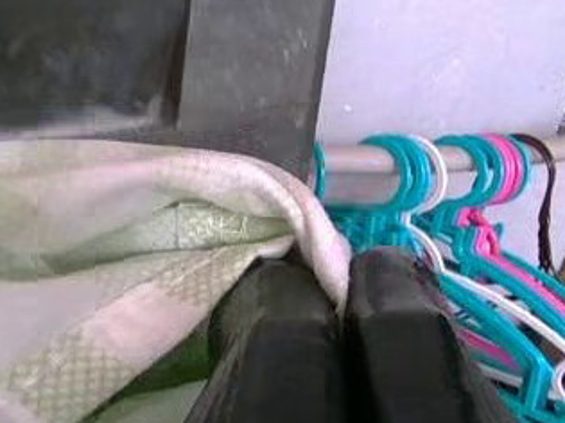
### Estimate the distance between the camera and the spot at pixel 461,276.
42.2 cm.

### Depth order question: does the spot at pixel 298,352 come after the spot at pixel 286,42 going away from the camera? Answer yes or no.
No.

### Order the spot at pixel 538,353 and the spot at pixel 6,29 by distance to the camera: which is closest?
The spot at pixel 6,29.

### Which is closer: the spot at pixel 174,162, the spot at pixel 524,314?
The spot at pixel 174,162.

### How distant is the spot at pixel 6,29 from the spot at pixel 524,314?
30.2 cm.

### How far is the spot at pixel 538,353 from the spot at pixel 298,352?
35.5 cm.

